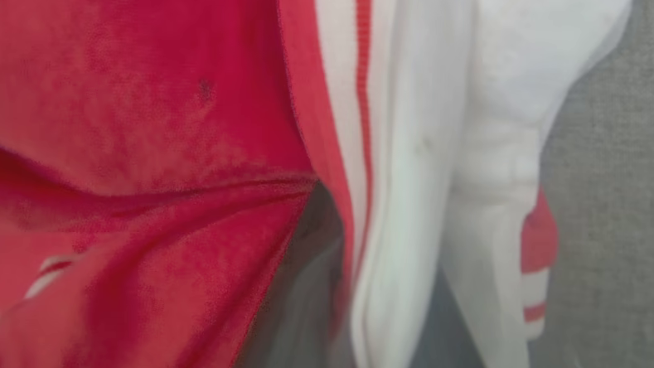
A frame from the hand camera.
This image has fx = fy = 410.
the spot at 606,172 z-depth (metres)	0.09
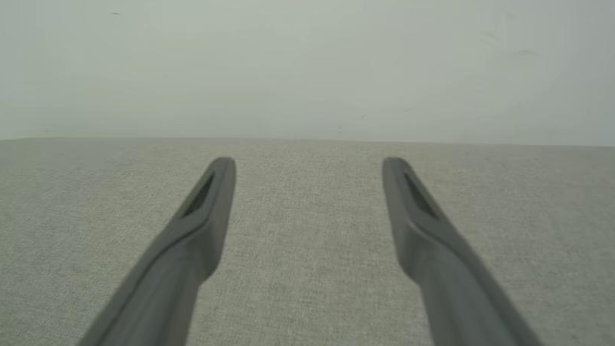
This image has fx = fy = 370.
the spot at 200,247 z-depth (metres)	0.08
